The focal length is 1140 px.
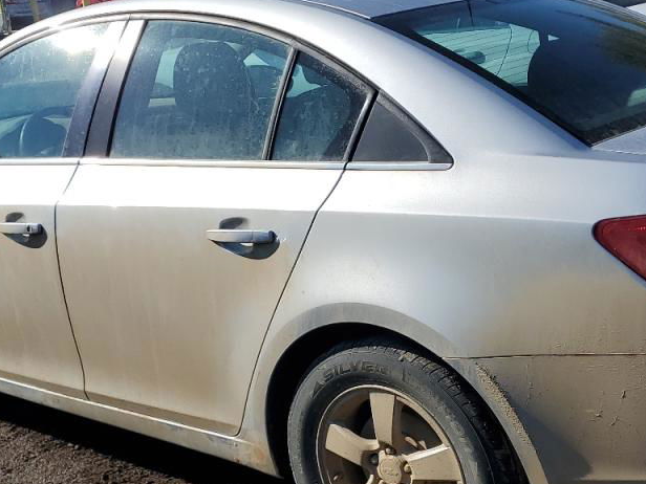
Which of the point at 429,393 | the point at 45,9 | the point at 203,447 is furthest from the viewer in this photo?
the point at 45,9

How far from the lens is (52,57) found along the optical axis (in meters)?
4.14

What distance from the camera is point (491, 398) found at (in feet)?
9.12

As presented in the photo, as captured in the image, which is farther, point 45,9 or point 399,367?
point 45,9

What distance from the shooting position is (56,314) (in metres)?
3.89

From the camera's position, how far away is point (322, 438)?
320 centimetres

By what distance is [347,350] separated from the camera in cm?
306

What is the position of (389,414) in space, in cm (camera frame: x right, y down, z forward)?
(18, 46, 302)

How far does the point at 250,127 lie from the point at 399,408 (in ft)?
3.26

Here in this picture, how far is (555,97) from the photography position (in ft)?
10.3

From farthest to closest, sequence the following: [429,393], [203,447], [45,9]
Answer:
[45,9] → [203,447] → [429,393]

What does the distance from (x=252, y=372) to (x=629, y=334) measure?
1.18 m

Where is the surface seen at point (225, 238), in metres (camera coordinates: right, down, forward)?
(-0.28, -0.01, 3.29)

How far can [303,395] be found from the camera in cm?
319

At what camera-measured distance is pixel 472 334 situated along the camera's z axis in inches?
109

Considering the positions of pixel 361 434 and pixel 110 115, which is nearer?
pixel 361 434

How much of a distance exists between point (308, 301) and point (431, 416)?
0.46 m

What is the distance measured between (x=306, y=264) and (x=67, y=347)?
1180 mm

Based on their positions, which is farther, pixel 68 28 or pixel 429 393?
pixel 68 28

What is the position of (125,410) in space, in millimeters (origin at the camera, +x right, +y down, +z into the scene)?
(-657, 560, 3793)

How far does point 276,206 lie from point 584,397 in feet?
3.39

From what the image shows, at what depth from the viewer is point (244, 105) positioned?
3.50m

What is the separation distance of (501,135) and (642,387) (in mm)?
738
